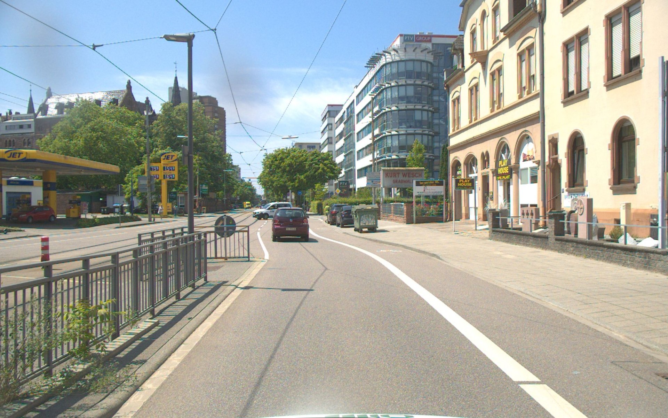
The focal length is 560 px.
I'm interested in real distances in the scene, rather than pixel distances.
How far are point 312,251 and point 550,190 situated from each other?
1097cm

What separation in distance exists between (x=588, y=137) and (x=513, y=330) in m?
15.3

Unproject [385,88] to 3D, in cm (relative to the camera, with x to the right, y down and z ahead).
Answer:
(622, -1515, 7637)

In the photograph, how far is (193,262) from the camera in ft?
33.4

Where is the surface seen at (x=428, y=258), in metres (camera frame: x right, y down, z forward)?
(2.57, 1.46, 16.22)

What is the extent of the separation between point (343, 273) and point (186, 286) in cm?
402

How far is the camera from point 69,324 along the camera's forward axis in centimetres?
497

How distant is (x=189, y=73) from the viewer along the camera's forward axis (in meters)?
10.5

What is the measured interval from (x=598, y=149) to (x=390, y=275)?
36.6 ft

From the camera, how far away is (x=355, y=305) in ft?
27.8

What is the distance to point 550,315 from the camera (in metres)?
7.82

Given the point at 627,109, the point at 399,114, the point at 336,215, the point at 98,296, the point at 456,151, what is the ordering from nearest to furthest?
the point at 98,296 < the point at 627,109 < the point at 456,151 < the point at 336,215 < the point at 399,114

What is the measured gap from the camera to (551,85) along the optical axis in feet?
75.5

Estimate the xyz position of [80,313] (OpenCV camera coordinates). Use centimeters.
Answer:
(-231, 92, 500)

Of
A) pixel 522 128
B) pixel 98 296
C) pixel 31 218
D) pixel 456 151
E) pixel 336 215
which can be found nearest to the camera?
pixel 98 296

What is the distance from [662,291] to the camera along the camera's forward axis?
8.99 metres

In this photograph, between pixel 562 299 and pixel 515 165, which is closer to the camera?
pixel 562 299

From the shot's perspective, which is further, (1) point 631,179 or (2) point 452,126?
(2) point 452,126

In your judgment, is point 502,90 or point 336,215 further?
point 336,215

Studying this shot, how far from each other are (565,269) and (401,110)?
209ft

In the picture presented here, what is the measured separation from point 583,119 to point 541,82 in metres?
3.83

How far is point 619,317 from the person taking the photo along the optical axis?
756 centimetres

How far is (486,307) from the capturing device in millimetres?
8491
